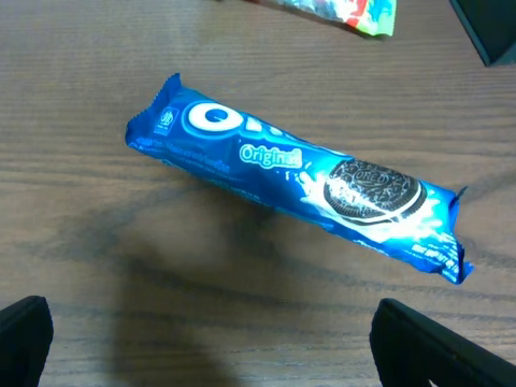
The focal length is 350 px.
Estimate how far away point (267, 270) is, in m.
0.197
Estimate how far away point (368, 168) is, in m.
0.174
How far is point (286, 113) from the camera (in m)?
0.235
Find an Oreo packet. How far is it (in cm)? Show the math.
Position in the image: (390, 211)
Endpoints: (147, 108), (457, 241)
Span in pixels = √((457 - 147)² + (241 - 108)²) = 337 px
Real span ≈ 17.2 cm
Distance from the camera = focal length · real span / span in pixels = 350 · 17.2 / 337 = 17.9 cm
